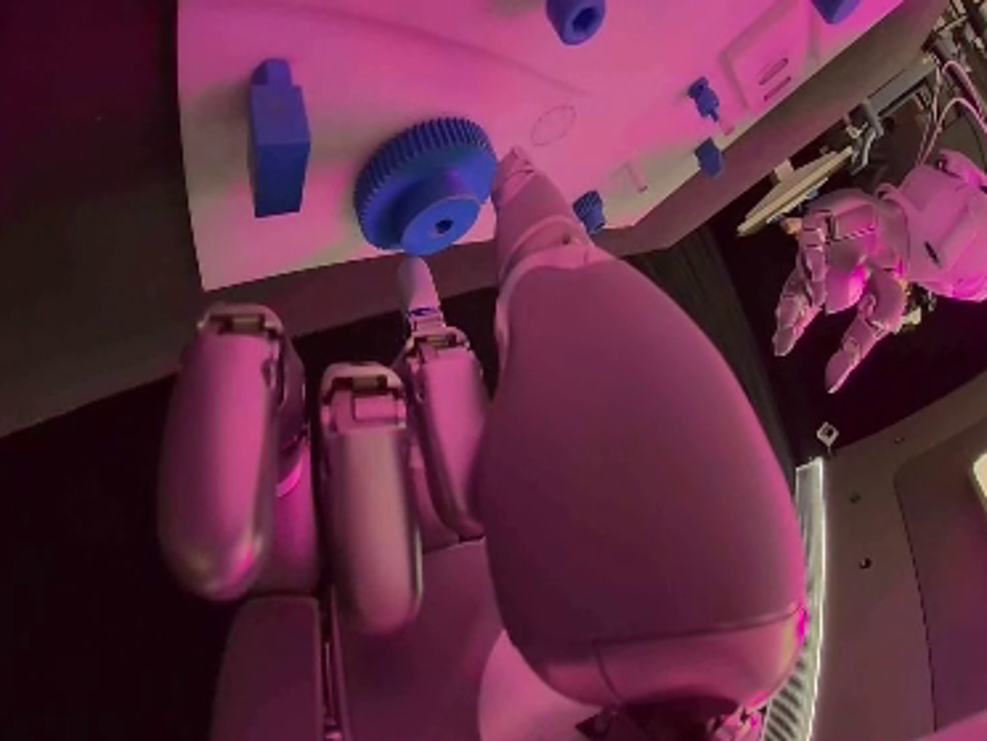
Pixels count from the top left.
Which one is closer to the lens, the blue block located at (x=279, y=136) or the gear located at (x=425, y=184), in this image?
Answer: The blue block sits closer.
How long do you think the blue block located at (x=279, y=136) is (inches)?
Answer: around 1.2 in
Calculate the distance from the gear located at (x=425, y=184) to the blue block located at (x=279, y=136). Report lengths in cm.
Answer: Around 6.3 cm.
